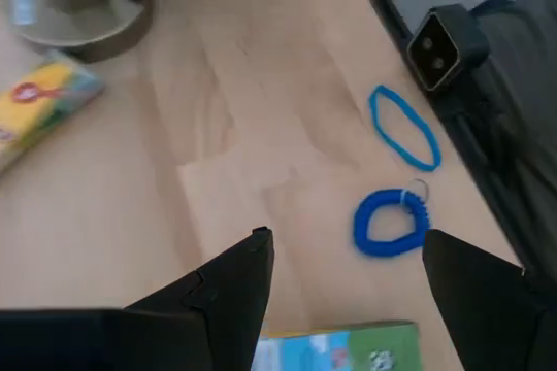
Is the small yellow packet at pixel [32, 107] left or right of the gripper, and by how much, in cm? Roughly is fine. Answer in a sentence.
The side-to-side move that centers the gripper on the small yellow packet at pixel [32, 107] is 19 centimetres to the left.
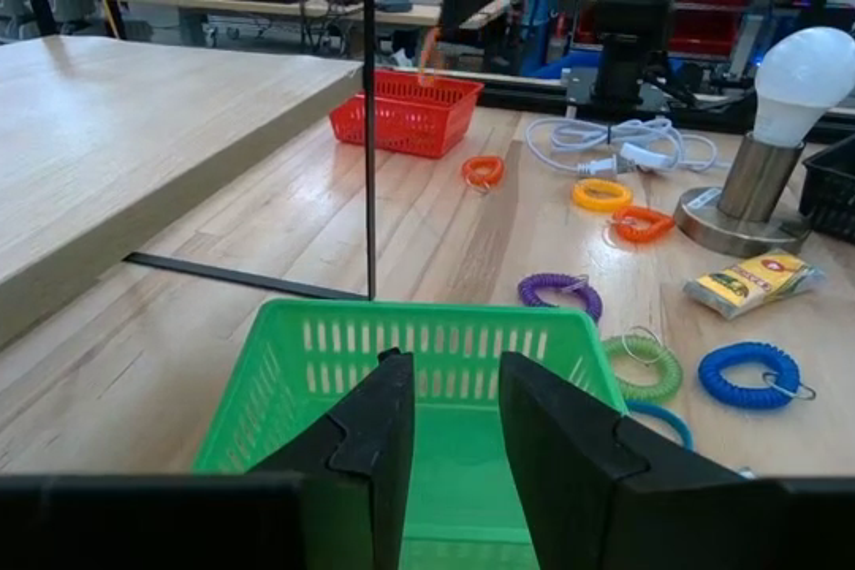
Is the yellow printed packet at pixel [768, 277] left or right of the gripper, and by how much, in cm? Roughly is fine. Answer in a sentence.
The side-to-side move that centers the gripper on the yellow printed packet at pixel [768, 277] is 23 centimetres to the right.
